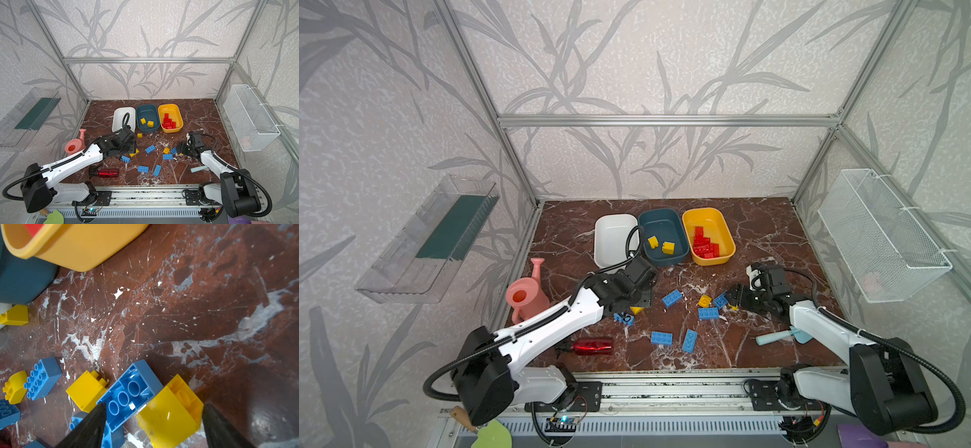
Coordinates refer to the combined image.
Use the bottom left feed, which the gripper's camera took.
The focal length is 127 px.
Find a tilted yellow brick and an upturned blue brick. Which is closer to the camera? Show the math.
Tilted yellow brick: pixel (169, 416), depth ≈ 8.6 cm
Upturned blue brick: pixel (127, 394), depth ≈ 11.6 cm
Depths: 8.6 < 11.6
Closer to the camera: tilted yellow brick
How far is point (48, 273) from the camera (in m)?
0.184
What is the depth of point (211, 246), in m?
0.104
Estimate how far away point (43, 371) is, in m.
0.187
